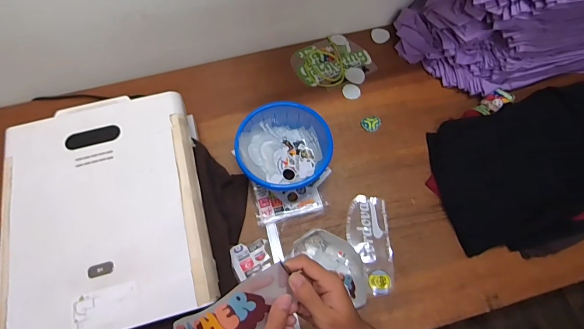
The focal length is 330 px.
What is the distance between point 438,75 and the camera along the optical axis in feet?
3.417

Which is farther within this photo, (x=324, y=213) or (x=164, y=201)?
(x=324, y=213)

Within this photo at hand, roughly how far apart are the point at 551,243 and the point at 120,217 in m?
1.020

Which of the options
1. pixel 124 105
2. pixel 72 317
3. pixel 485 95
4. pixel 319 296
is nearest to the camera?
pixel 319 296

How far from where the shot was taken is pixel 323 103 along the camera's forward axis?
3.334 feet

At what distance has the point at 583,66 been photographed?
1003 millimetres

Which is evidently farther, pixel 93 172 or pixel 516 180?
pixel 516 180

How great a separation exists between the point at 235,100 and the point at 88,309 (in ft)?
2.145

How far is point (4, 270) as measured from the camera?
65.3cm

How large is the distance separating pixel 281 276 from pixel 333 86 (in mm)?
780

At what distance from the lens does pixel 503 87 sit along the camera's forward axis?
977 mm

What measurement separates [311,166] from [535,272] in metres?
0.615

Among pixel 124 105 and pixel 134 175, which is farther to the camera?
pixel 124 105

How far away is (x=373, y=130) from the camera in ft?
3.206

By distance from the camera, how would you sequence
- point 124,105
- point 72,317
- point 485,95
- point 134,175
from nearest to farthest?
point 72,317 → point 134,175 → point 124,105 → point 485,95

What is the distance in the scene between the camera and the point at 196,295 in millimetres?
635

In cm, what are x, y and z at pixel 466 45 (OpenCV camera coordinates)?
(48.9, -33.4, 93.7)

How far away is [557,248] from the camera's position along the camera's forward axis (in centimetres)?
84.3

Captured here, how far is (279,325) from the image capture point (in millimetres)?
362

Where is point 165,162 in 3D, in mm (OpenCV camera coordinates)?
(-280, -3, 740)

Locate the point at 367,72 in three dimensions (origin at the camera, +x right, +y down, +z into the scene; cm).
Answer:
(24.2, -29.4, 106.3)

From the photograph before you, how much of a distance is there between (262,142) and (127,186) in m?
0.335

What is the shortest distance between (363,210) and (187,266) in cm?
45.6
